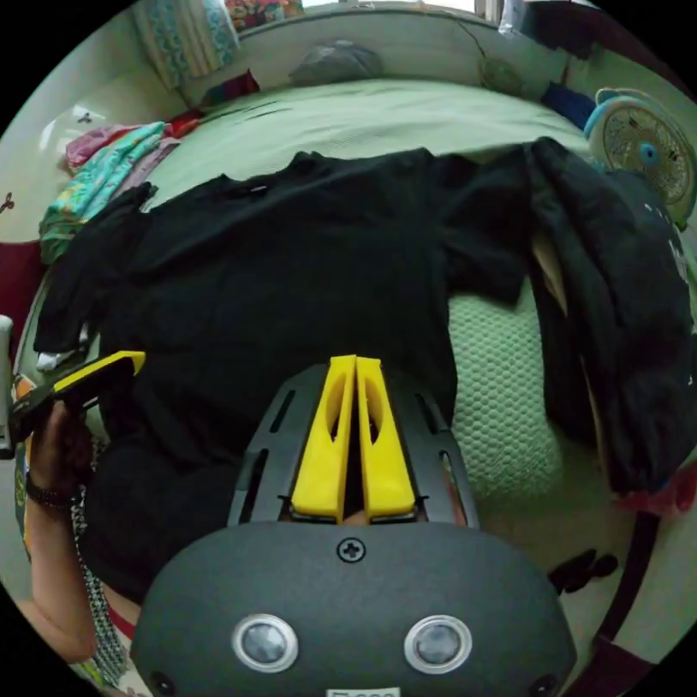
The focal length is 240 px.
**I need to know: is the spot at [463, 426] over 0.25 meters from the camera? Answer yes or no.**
no

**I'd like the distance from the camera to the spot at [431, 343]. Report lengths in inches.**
6.9 inches

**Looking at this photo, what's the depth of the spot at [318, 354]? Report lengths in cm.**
19.0 centimeters

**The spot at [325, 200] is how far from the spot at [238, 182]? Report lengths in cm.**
18.9 centimeters

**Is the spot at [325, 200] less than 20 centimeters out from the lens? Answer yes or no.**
no

